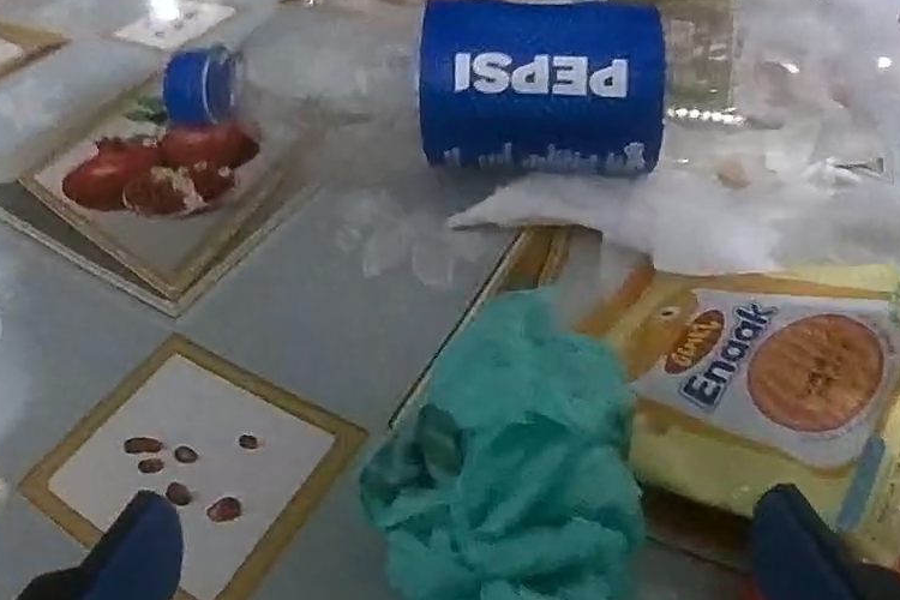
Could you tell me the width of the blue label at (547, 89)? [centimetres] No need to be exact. 8 cm
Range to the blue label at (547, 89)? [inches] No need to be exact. 9 in
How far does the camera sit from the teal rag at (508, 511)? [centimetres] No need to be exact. 13 cm
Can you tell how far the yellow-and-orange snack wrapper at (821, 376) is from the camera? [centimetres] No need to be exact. 17 cm
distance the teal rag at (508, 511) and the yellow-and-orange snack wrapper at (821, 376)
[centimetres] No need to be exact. 10 cm
